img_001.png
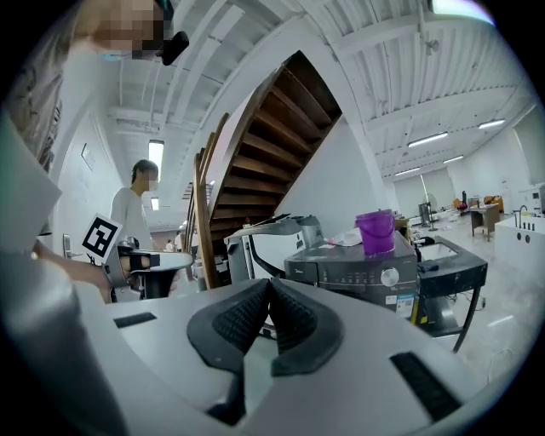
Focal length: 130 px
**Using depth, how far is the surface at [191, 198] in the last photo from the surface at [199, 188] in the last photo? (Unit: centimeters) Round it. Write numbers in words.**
Fifty-six centimetres

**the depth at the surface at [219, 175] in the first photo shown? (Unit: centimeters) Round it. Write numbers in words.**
One hundred thirty-nine centimetres

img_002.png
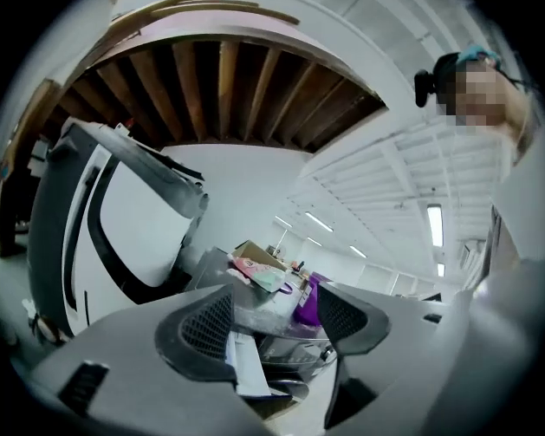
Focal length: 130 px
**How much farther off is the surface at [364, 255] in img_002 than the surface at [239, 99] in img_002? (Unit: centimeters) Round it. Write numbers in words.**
Three hundred eighty-four centimetres

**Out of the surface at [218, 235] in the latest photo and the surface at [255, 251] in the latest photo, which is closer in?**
The surface at [255, 251] in the latest photo

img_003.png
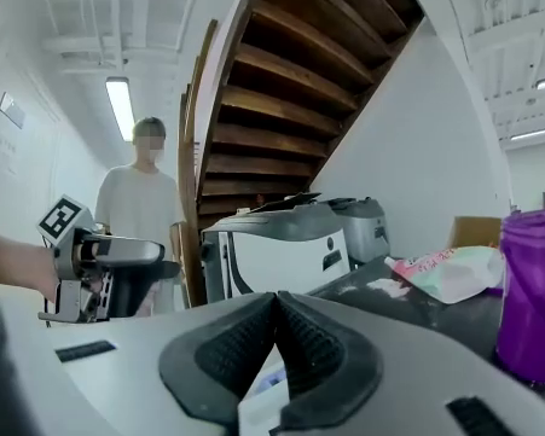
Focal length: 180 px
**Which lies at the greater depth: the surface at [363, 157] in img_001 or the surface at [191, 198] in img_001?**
The surface at [191, 198] in img_001

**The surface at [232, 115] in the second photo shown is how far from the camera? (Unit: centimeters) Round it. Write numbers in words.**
One hundred twelve centimetres

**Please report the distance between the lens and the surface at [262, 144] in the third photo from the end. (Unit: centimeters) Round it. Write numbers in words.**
One hundred thirty-four centimetres

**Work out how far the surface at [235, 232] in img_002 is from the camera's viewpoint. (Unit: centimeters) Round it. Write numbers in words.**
One hundred fifty-four centimetres

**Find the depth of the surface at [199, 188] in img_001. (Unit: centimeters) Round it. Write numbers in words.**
One hundred sixty-five centimetres

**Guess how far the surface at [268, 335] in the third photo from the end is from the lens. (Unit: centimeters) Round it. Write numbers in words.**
Ninety-two centimetres

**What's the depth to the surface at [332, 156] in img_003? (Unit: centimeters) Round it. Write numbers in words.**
One hundred sixty-eight centimetres

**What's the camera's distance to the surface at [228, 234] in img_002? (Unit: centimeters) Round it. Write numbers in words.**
One hundred fifty-one centimetres

